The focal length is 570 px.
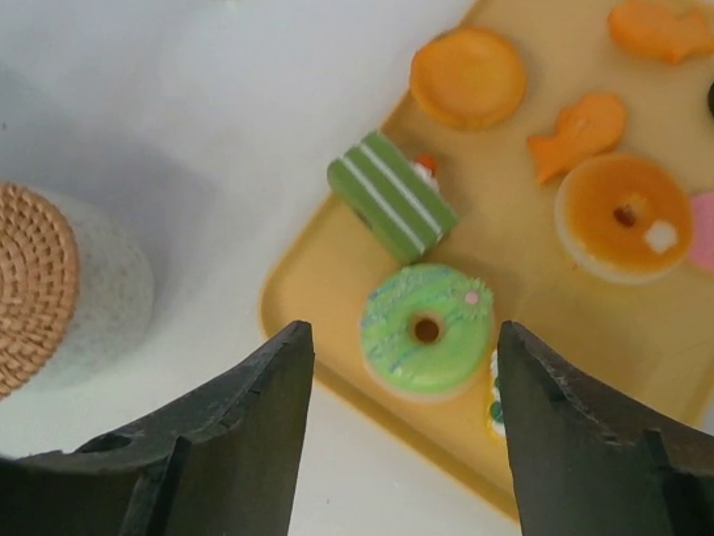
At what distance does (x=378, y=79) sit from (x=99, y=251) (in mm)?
186

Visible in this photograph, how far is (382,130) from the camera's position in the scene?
1.074ft

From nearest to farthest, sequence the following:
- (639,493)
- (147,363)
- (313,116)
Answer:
(639,493) → (147,363) → (313,116)

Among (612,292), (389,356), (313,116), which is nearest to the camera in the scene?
(389,356)

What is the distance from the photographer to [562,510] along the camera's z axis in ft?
0.28

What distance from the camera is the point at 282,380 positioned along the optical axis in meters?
0.11

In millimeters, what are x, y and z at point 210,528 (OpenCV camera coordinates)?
(-18, 33, 74)

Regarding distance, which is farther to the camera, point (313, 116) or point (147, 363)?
point (313, 116)

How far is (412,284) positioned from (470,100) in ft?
0.37

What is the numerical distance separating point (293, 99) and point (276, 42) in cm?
4.3

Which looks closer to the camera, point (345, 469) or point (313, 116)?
point (345, 469)

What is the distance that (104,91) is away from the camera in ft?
1.22

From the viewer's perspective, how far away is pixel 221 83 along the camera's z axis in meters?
0.36

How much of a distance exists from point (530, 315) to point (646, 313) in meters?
0.06

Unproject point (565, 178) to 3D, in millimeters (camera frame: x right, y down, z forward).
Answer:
(107, -46, 281)

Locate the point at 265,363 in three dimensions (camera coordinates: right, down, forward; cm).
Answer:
(-1.7, 1.8, 11.1)

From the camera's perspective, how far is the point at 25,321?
0.23 metres

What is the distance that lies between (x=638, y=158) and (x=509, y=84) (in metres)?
0.08

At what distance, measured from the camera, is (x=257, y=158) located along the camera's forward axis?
0.34 meters

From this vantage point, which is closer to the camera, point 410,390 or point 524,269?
point 410,390

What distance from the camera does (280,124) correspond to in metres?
0.35

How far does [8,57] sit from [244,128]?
0.571ft

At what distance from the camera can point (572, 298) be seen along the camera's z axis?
0.29 metres
